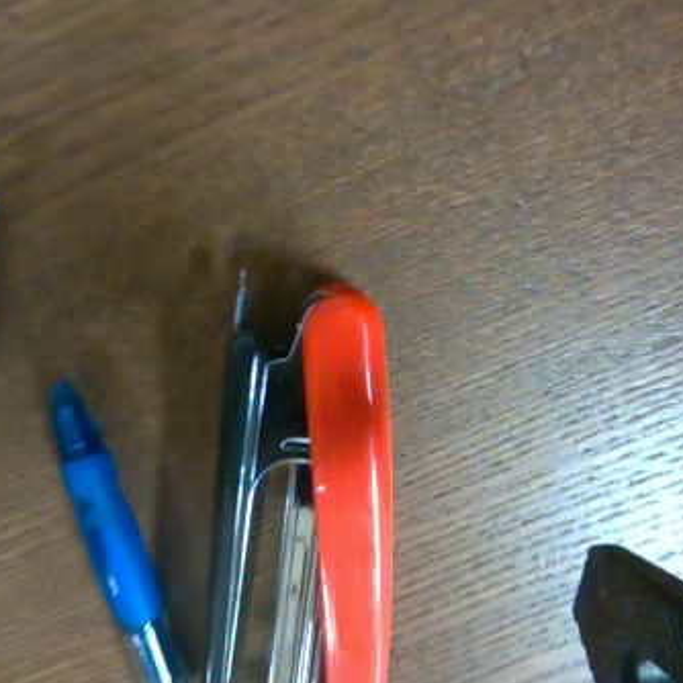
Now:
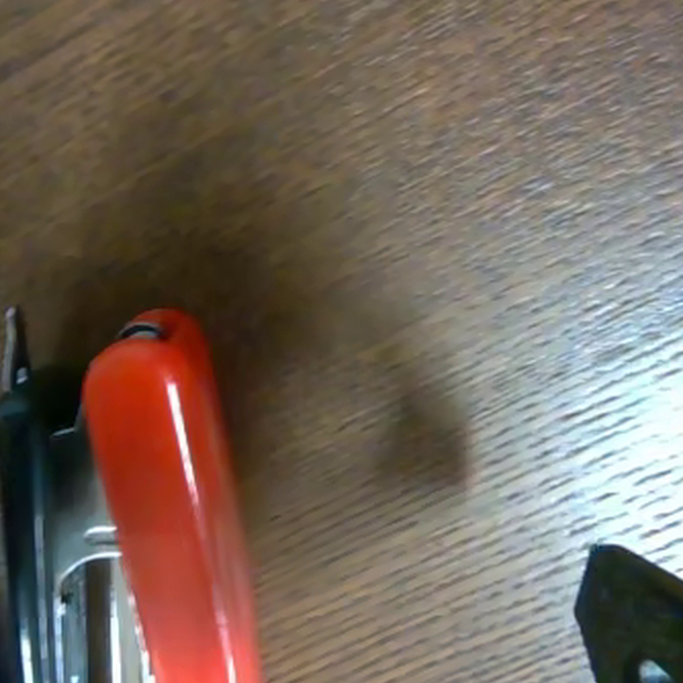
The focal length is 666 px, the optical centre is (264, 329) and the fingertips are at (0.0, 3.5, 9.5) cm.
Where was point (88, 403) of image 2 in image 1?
[304, 337]
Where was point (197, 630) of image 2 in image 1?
[360, 527]
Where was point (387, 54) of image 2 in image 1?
[518, 112]
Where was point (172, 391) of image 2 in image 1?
[365, 332]
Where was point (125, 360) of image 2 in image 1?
[336, 305]
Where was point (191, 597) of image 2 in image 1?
[360, 498]
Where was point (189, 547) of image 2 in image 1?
[364, 456]
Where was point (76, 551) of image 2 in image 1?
[273, 455]
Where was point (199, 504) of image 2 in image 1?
[374, 422]
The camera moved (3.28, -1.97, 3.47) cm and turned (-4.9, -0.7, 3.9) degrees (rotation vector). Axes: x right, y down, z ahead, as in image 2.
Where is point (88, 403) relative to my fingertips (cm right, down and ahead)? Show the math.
Same point in image 1: (304, 337)
Lens distortion: small
With the camera's turn undone = (304, 337) rotated by (4.9, 0.7, -3.9) degrees = (311, 277)
Disparity in x = 311 - 88 = 223 px
Pixels from centre = 311 - 264 = 47 px
Depth = (focal length * move right - pixels from centre * move ahead) / disparity = (666 * 3.28 - 47 * 3.47) / 223 = (2184.48 - 163.09) / 223 = 2021.39 / 223 = 9.1 cm
Right of the camera = (x - centre x) * depth / focal length = (88 - 264) * 9.1 / 666 = -2.4 cm
Down from the camera = (y - centre y) * depth / focal length = (403 - 329) * 9.1 / 666 = 1.0 cm
Offset = (right, down, depth) - fingertips = (-2.4, 1.0, 9.1) - (0.0, 3.5, 9.5) = (-2.4, -2.5, -0.4) cm
Is that point where the fingertips would close? no
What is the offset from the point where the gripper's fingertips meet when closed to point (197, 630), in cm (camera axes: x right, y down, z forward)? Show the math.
Same point in image 1: (360, 527)
Lens distortion: small
With the camera's turn undone = (360, 527) rotated by (4.9, 0.7, -3.9) degrees = (377, 460)
Disparity in x = 377 - 197 = 180 px
Pixels from centre = 377 - 264 = 113 px
Depth = (focal length * move right - pixels from centre * move ahead) / disparity = (666 * 3.28 - 113 * 3.47) / 180 = (2184.48 - 392.11) / 180 = 1792.37 / 180 = 10.0 cm
Right of the camera = (x - centre x) * depth / focal length = (197 - 264) * 10.0 / 666 = -1.0 cm
Down from the camera = (y - centre y) * depth / focal length = (630 - 329) * 10.0 / 666 = 4.5 cm
Offset = (right, down, depth) - fingertips = (-1.0, 4.5, 10.0) - (0.0, 3.5, 9.5) = (-1.0, 1.0, 0.5) cm
Is that point where the fingertips would close? maybe
